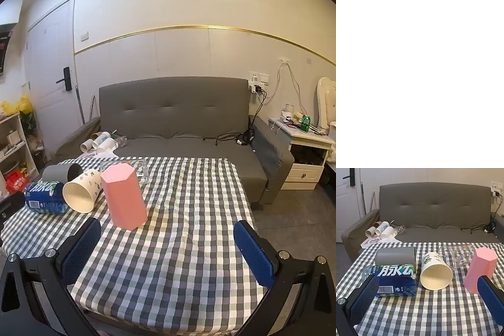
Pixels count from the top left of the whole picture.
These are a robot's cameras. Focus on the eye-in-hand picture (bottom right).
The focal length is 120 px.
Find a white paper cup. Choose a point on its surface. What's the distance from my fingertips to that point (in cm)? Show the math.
Where the fingertips would meet: pixel (427, 273), depth ≈ 13.1 cm
White paper cup: pixel (435, 273), depth ≈ 27.7 cm
Ahead = object depth - fingertip depth = 27.7 - 13.1 = 14.6 cm
Right of the fingertips ≈ 1.8 cm
Down from the fingertips ≈ 4.0 cm
Straight-line distance = √(ahead² + right² + down²) = √(14.6² + 1.8² + 4.0²) = 15.2 cm
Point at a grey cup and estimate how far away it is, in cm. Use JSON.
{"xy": [395, 255], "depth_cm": 28.2}
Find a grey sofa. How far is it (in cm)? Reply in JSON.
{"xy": [436, 217], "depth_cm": 115.2}
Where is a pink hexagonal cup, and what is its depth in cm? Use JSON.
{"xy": [481, 268], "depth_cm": 22.2}
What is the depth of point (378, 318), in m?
0.19
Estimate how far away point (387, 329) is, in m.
0.17
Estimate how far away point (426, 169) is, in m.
1.08
